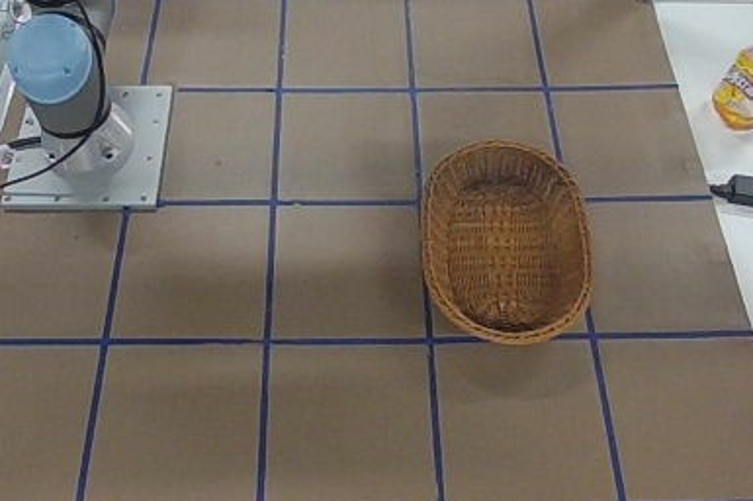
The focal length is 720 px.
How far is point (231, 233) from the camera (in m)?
1.151
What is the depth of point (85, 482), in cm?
96.6
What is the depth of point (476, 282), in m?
1.091
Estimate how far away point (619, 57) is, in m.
1.337
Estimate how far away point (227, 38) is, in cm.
136.3
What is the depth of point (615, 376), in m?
1.031
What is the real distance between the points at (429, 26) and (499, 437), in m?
0.787
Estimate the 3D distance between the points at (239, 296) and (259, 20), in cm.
58.4
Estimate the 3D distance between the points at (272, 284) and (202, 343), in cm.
13.9
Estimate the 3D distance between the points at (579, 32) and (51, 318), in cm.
106.3
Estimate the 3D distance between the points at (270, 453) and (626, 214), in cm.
67.4
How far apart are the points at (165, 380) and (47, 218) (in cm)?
35.4
